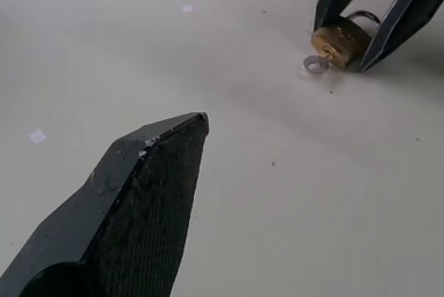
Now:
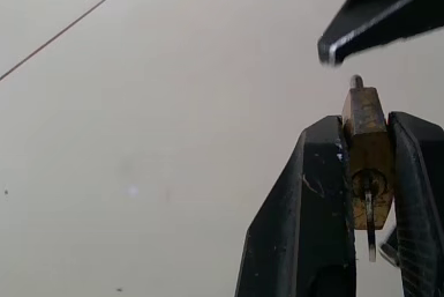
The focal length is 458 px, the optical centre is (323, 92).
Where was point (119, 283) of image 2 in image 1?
out of view
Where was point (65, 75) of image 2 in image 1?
out of view
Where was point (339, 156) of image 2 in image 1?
on the gripper
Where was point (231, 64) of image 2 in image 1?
out of view
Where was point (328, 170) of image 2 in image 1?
on the gripper
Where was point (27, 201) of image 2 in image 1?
out of view
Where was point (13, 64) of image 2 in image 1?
out of view
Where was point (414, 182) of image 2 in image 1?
on the gripper
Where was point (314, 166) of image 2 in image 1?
on the gripper
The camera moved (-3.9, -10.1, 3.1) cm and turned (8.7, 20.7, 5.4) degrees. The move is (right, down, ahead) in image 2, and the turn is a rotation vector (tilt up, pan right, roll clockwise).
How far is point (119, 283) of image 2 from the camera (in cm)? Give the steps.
In image 1: out of view, so can't triangulate
Depth ~ 20.0 cm
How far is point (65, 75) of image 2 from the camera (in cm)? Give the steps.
In image 1: out of view, so can't triangulate
Depth ~ 28.3 cm
